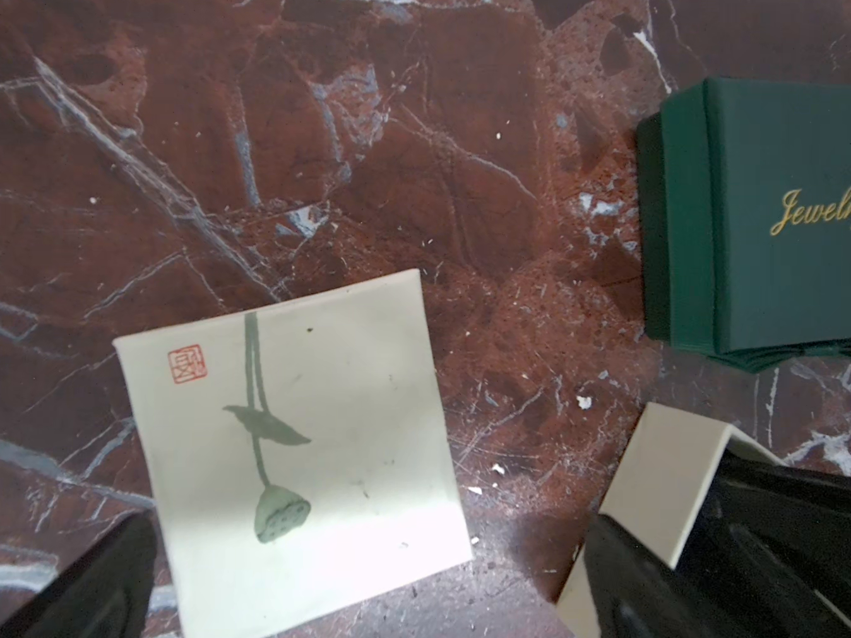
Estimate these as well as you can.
<question>Pretend the robot grabs the green Jewelry box at [769, 165] and brings it to the cream lift-off lid box at [290, 409]. Does the gripper carry it left or right in the frame?</question>
<answer>Left</answer>
<question>Should the gripper go up or down in the frame to retreat from the green Jewelry box at [769, 165]?</question>
<answer>Down</answer>
<question>in the picture, is the green Jewelry box at [769, 165] down or up relative to the cream lift-off lid box at [290, 409]?</question>
<answer>Up</answer>
